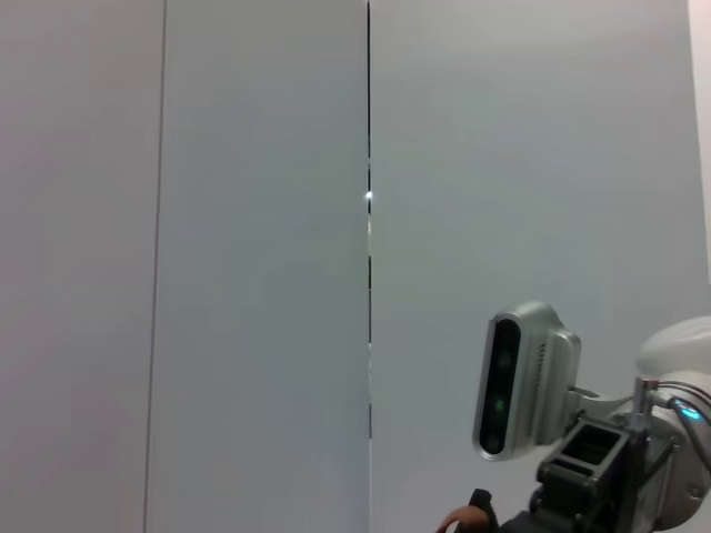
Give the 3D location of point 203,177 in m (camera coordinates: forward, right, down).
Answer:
(0.622, -0.132, -0.085)

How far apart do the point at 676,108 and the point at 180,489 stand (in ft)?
2.274

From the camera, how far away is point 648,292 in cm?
80.2

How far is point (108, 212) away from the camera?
1.703 ft

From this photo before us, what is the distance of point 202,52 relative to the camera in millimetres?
632

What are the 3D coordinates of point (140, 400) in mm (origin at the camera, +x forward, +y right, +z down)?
(537, -163, 103)

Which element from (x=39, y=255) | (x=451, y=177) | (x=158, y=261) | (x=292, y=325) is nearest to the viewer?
(x=39, y=255)

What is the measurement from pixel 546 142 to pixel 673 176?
15.2cm

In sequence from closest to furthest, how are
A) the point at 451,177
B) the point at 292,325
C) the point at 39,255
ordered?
the point at 39,255 < the point at 292,325 < the point at 451,177

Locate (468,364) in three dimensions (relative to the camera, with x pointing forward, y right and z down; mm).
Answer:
(862, 153, 122)

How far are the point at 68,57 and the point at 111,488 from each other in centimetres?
31.8

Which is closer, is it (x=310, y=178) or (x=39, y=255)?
(x=39, y=255)

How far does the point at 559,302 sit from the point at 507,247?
0.094 metres

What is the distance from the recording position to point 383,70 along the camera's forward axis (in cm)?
93.4

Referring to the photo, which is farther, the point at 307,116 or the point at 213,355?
the point at 307,116

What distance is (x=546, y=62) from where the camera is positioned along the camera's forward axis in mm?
865

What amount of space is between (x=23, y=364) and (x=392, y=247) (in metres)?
0.542

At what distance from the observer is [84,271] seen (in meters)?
0.497

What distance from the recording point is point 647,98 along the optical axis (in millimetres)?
823

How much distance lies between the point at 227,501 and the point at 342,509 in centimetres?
22.8

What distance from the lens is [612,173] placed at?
828 millimetres

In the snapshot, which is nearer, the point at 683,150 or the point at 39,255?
the point at 39,255

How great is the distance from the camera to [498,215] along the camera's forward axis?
86.6 centimetres
